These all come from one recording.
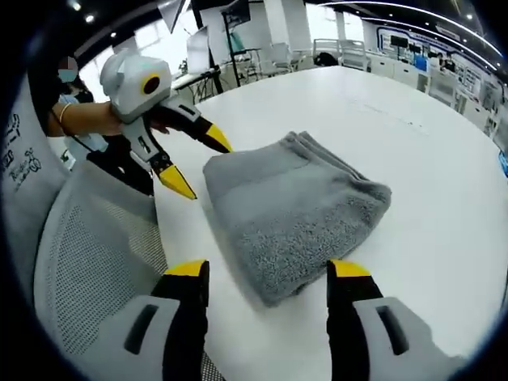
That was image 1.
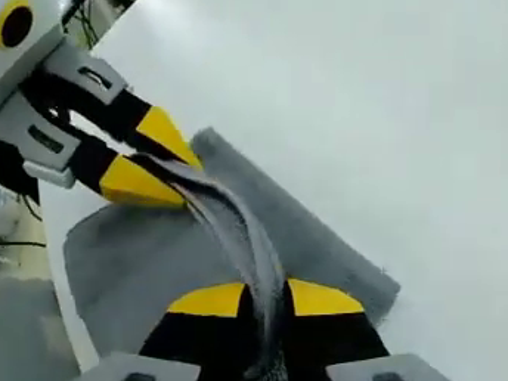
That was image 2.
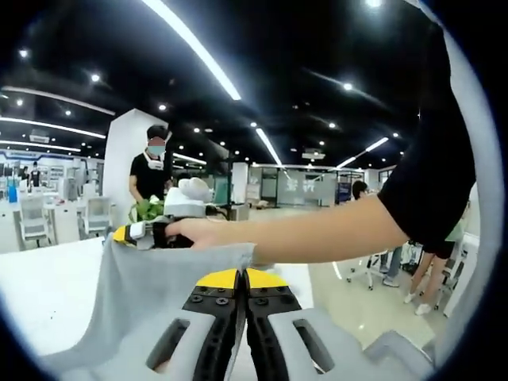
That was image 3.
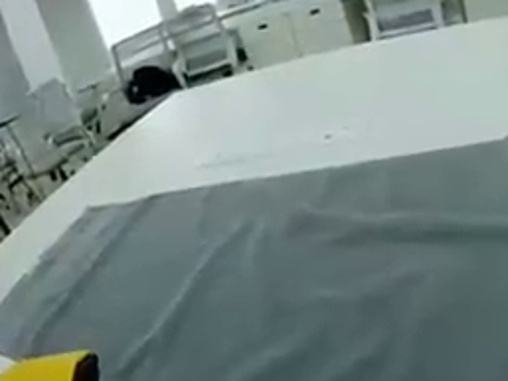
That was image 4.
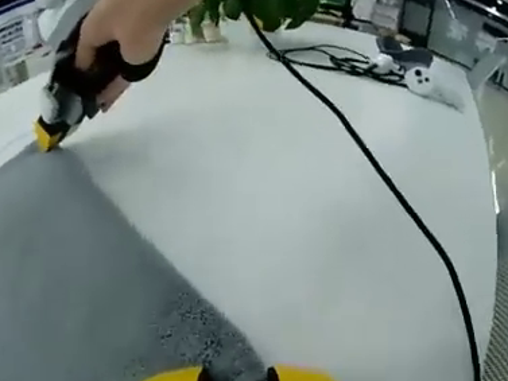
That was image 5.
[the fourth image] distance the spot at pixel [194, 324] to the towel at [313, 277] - 0.12 metres
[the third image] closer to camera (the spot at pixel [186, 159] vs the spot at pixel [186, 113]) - the spot at pixel [186, 113]
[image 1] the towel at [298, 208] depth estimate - 0.16 metres
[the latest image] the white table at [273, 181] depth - 0.23 metres
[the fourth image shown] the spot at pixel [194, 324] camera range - 0.38 metres
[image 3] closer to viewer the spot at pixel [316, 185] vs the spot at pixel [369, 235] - the spot at pixel [369, 235]
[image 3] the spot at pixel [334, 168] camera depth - 4.94 metres
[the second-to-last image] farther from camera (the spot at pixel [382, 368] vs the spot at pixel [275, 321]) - the spot at pixel [275, 321]
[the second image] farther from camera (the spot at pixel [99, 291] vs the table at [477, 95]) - the spot at pixel [99, 291]
